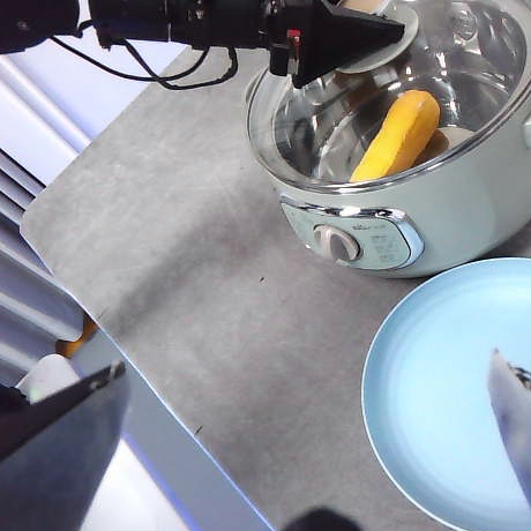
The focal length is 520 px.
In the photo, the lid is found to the right of the gripper.
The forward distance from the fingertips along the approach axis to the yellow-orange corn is 344 mm.
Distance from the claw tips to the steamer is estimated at 255 mm.
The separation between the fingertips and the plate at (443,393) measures 283 mm.
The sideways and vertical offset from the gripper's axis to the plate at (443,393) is 98 mm right and 152 mm down.
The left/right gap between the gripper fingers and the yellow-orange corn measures 71 mm right.
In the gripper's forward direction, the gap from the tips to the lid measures 384 mm.
